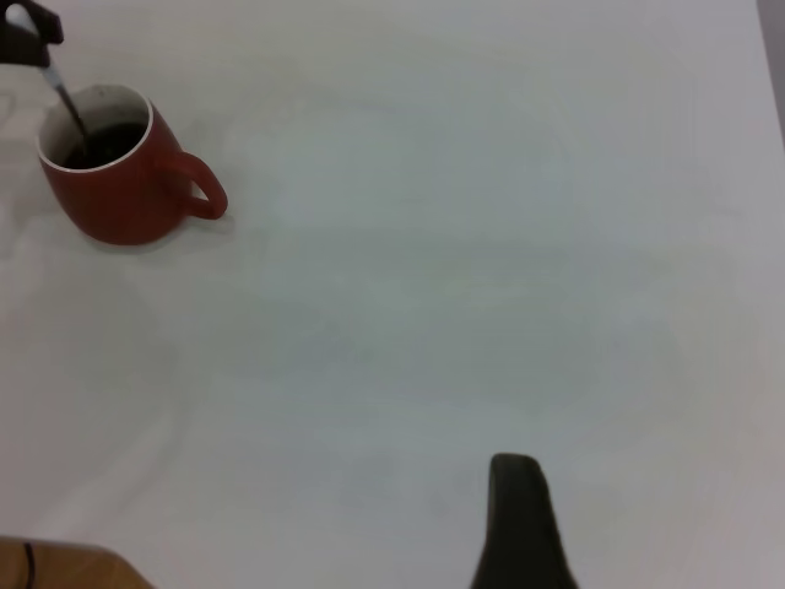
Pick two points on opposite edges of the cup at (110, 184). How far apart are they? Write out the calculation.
Physical size ≈ 9.9 cm
Opposite edges: (71, 219), (170, 132)
Size in pixels = √((170 − 71)² + (219 − 132)²) = 132 px
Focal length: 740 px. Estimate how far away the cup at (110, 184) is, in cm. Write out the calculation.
Depth = focal length × physical size ÷ size in pixels = 740 × 9.9 ÷ 132 = 55.5 cm
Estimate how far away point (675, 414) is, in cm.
50.9
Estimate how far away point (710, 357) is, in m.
0.527
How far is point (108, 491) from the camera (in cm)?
49.1
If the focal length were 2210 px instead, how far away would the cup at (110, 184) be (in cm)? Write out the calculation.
Depth = focal length × physical size ÷ size in pixels = 2210 × 9.9 ÷ 132 = 165.8 cm
